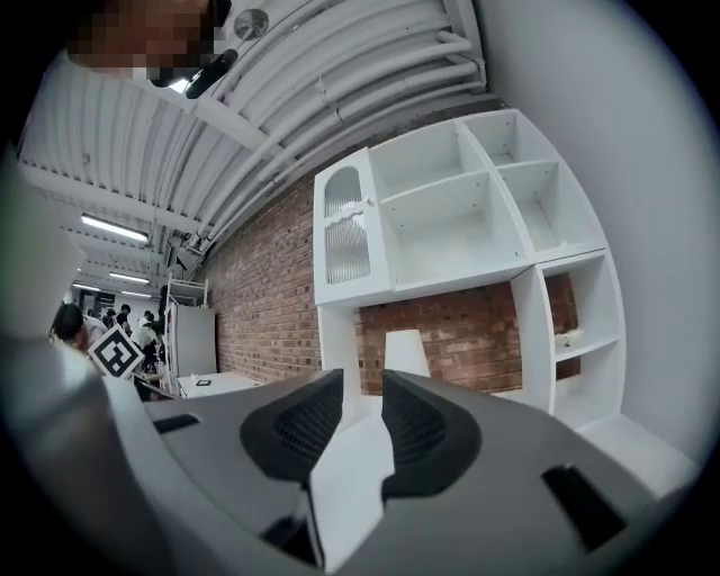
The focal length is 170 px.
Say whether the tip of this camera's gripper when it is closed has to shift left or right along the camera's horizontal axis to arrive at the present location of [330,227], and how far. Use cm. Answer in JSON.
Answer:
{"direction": "left", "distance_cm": 12.2}

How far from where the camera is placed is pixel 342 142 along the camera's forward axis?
1192 mm

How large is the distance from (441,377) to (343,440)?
47.9 cm

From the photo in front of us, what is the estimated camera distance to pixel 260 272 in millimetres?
1480

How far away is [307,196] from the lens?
133.2cm

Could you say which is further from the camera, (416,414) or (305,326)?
(305,326)

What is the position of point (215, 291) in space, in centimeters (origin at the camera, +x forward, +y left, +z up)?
(212.5, 223.0, -13.1)

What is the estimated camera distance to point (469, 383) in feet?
1.971

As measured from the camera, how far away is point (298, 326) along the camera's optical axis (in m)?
1.114

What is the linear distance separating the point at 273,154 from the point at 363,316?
171.5 cm

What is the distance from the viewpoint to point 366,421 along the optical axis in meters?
0.609

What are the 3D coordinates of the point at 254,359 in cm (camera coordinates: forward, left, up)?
(134.2, 98.6, -70.1)

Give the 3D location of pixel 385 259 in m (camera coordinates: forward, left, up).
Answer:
(0.521, -0.072, 0.075)

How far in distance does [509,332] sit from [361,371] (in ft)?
2.377

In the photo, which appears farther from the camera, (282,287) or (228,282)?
(228,282)

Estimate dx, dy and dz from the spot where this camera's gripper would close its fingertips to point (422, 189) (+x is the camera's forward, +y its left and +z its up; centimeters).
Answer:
(41.8, -21.4, 37.5)

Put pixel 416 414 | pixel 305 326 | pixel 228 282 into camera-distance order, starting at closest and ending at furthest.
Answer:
pixel 416 414, pixel 305 326, pixel 228 282

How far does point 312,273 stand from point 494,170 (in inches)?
43.23

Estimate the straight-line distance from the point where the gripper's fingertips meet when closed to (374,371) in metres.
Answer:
0.817

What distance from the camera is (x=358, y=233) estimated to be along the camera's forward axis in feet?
1.950

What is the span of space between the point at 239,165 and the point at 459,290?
2421 mm

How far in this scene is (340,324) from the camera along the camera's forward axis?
2.386ft

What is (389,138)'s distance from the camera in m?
1.039

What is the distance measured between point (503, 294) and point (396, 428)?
2.534 ft

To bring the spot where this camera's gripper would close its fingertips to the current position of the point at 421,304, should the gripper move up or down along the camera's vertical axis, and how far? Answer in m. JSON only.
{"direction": "down", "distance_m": 0.044}

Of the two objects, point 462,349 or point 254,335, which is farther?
point 254,335

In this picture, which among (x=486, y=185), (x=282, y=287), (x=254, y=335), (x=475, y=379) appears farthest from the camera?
(x=254, y=335)
